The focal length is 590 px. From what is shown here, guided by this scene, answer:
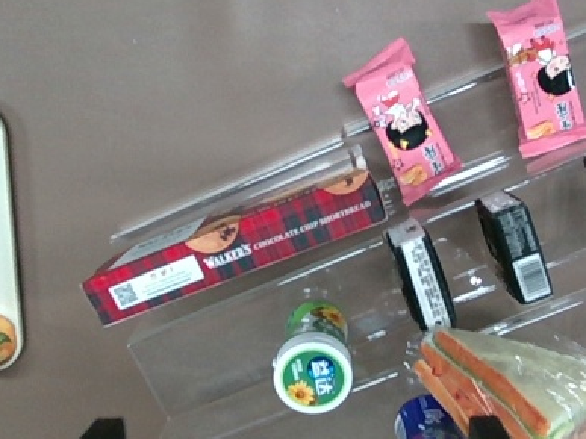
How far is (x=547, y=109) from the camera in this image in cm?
44.8

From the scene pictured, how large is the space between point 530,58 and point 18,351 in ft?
1.787

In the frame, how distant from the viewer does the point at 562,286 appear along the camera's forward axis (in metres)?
0.544

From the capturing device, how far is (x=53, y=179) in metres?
0.563

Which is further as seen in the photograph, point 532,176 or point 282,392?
point 532,176

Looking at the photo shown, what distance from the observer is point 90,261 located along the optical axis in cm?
57.7

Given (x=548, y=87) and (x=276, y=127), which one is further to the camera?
(x=276, y=127)

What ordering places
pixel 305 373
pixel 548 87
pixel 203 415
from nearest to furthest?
pixel 305 373
pixel 548 87
pixel 203 415

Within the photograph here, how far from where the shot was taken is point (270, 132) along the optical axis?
537 mm

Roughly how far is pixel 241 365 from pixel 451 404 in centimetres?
21.8

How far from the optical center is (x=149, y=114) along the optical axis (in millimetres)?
543

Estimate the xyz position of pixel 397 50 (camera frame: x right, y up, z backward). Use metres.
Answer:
(0.084, 0.136, -0.463)

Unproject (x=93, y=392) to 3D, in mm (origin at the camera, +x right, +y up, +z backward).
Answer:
(-202, -176, -606)

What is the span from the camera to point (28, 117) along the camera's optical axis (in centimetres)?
55.2

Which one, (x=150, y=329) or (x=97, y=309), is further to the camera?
(x=150, y=329)

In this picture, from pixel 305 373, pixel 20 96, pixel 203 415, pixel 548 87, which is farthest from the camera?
pixel 20 96

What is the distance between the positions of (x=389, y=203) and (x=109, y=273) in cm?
24.6

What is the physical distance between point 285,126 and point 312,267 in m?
0.138

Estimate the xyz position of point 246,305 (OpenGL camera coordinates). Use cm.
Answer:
(-4.1, -7.6, -52.5)

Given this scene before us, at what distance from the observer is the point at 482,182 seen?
527mm

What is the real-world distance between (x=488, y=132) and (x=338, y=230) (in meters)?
0.186

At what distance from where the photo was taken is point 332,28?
0.513m

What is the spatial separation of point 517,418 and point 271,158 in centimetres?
31.7
